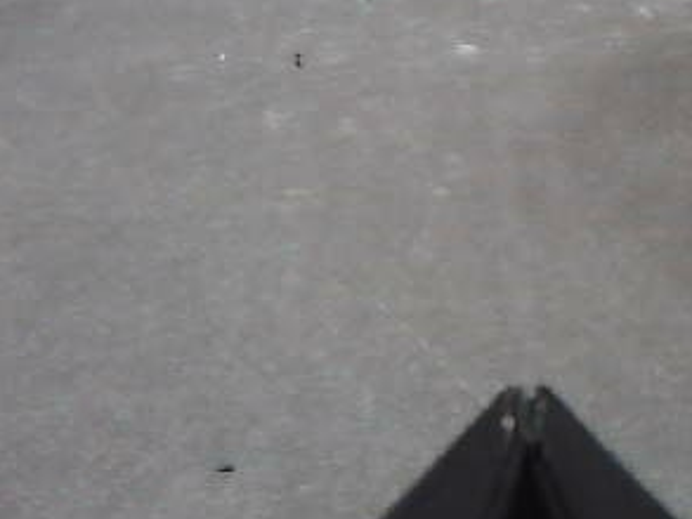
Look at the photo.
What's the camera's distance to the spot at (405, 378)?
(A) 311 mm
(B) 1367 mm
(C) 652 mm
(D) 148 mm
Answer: (A) 311 mm
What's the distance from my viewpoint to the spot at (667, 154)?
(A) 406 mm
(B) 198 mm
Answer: (A) 406 mm
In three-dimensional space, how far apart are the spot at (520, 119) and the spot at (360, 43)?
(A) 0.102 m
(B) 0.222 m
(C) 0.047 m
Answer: (A) 0.102 m
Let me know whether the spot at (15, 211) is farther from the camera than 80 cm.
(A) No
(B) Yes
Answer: (A) No
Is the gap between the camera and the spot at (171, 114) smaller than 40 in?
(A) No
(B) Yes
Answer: (B) Yes
